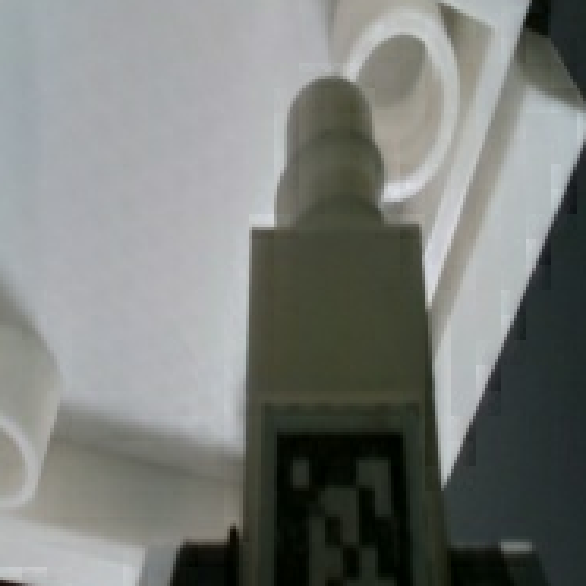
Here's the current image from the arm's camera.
Operator: Find the distance between the spot at pixel x=272, y=105 and the round corner socket near x=407, y=89. Measure in centimeters.
Robot: About 4.3 cm.
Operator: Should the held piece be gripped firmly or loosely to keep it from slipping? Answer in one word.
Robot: Firmly
Operator: How far back from the lens is the round corner socket near x=407, y=89, in centimeters?
Robot: About 15.2 cm.
Operator: Depth estimate for the spot at pixel x=212, y=502, please. Measure in centimeters.
Robot: About 21.3 cm.
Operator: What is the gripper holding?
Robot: A block with a rounded peg
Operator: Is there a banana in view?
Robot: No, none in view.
Operator: I'd like the distance from the camera to the spot at pixel x=477, y=275. Measure in centimeters.
Robot: About 15.2 cm.
